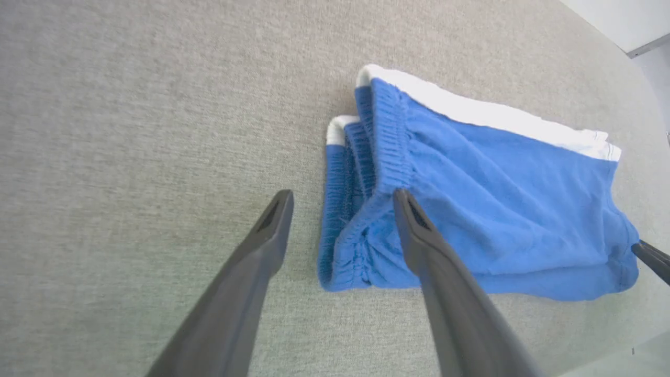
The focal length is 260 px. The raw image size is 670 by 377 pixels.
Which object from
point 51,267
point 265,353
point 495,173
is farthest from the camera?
point 495,173

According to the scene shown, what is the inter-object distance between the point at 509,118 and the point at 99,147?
272 mm

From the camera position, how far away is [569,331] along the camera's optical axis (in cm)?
22.5

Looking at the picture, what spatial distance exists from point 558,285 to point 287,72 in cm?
27.9

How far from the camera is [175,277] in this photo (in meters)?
0.120

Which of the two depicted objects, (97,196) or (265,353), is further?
(265,353)

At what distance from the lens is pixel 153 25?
12.9 cm

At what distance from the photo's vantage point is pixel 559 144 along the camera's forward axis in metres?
0.233

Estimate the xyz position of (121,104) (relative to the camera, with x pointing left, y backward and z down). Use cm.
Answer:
(10.1, -11.9, -3.5)

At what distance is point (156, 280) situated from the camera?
0.385 ft

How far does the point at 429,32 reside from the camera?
7.86 inches

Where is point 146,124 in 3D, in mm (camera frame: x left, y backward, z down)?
(90, -122, -26)

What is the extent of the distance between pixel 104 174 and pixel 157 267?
49 mm

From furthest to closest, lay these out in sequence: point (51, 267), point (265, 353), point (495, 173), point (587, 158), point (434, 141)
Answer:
point (587, 158), point (495, 173), point (434, 141), point (265, 353), point (51, 267)

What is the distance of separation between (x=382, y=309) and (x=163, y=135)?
0.516 ft

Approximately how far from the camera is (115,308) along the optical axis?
111 millimetres

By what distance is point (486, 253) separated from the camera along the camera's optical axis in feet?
0.520

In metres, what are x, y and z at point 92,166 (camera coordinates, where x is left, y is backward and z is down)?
(0.109, -0.112, -0.006)

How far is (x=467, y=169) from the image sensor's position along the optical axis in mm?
174

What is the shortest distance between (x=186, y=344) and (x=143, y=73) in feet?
0.422

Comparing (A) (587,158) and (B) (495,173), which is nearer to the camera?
(B) (495,173)

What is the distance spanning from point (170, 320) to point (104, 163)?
0.080 m

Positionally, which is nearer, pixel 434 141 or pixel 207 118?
pixel 207 118
